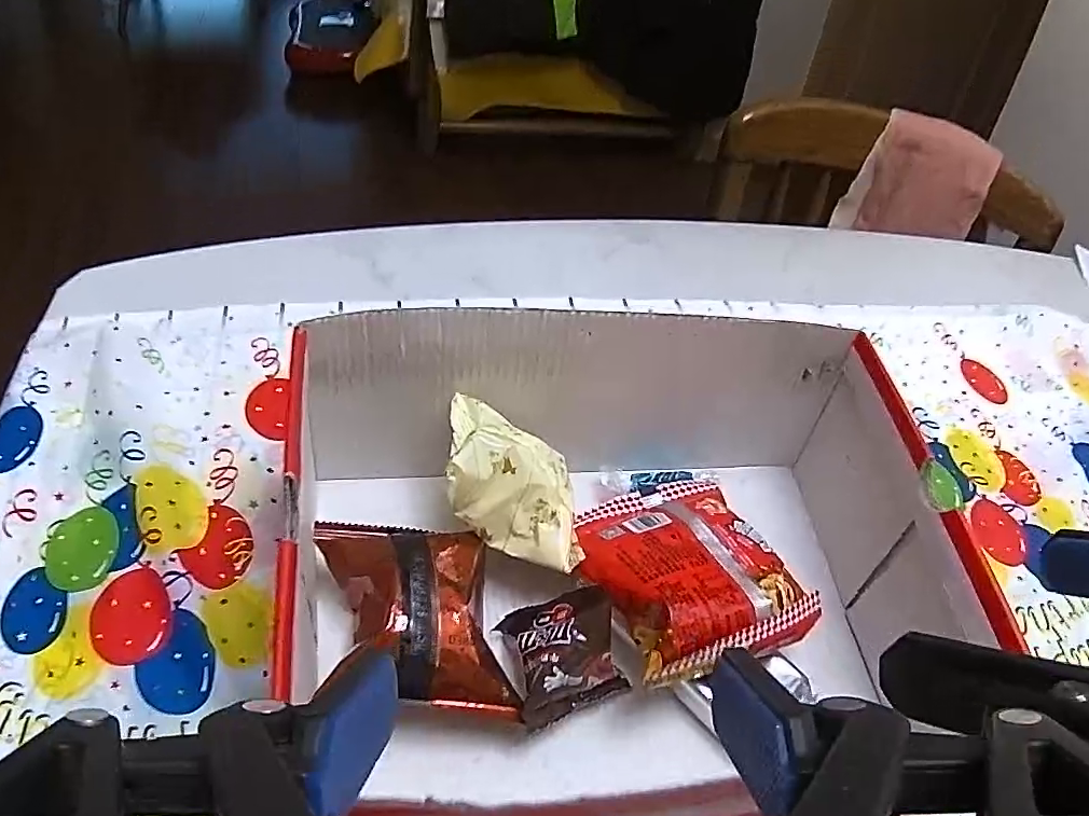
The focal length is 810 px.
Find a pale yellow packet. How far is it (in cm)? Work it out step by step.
Location: (511, 492)
Edges: (479, 534), (541, 440)
Apparent span = √((541 − 479)² + (534 − 440)²) = 113 px
Actual span ≈ 5.1 cm
Distance from the camera = focal length × actual span ÷ apparent span = 810 × 5.1 ÷ 113 = 36.6 cm
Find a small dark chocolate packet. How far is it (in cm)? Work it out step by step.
Location: (564, 648)
Edges: (549, 601), (579, 709)
Apparent span = √((579 − 549)² + (709 − 601)²) = 112 px
Actual span ≈ 4.9 cm
Distance from the camera = focal length × actual span ÷ apparent span = 810 × 4.9 ÷ 112 = 35.4 cm
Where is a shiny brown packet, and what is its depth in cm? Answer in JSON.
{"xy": [419, 606], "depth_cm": 32.0}
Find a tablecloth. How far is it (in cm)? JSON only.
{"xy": [110, 553], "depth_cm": 36.3}
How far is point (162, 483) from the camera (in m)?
0.387
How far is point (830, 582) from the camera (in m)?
0.421
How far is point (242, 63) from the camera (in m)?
2.346
